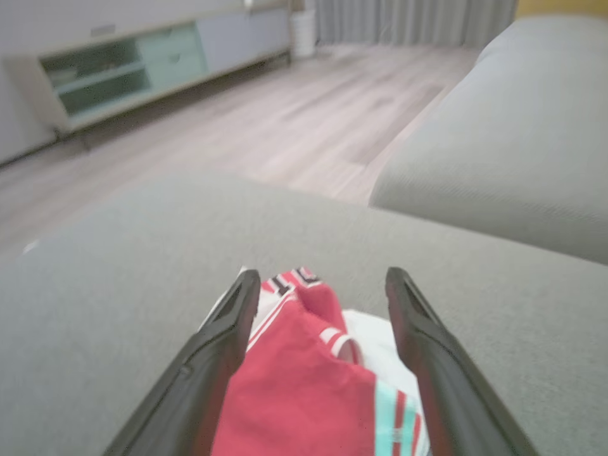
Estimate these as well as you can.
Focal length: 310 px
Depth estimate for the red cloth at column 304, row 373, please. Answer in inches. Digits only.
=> 5.2
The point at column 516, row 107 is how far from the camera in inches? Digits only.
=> 26.8
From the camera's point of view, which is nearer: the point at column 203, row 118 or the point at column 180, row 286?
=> point at column 180, row 286
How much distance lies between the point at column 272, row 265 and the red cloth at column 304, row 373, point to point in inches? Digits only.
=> 8.7
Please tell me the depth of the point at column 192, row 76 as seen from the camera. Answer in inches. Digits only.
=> 86.3
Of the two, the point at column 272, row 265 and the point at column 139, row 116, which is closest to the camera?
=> point at column 272, row 265
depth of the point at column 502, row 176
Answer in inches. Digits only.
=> 19.9
